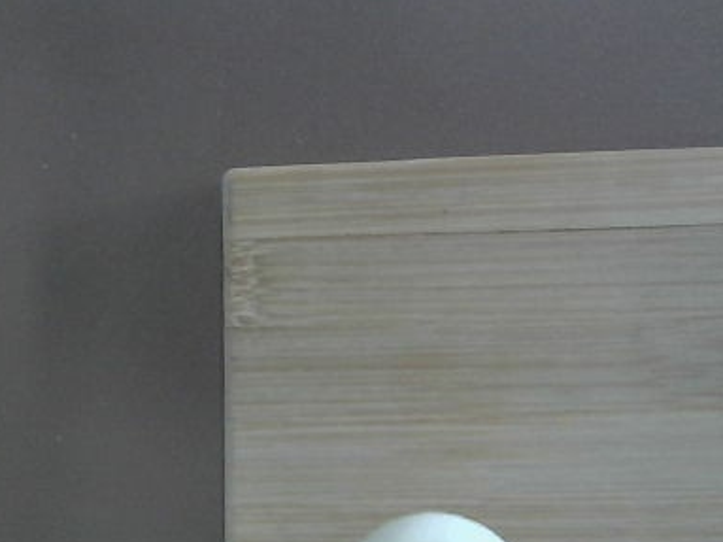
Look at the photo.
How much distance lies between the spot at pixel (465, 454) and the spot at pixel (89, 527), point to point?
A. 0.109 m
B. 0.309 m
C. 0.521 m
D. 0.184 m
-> A.
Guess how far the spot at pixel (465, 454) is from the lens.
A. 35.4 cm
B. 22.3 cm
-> B.
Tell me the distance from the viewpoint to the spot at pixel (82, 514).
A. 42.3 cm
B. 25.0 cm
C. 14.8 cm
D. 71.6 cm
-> B.
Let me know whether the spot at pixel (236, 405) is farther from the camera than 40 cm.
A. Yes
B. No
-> B.
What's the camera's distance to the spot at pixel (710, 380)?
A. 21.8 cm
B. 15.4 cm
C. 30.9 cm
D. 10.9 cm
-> A.
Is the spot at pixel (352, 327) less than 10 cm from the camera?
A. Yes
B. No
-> B.
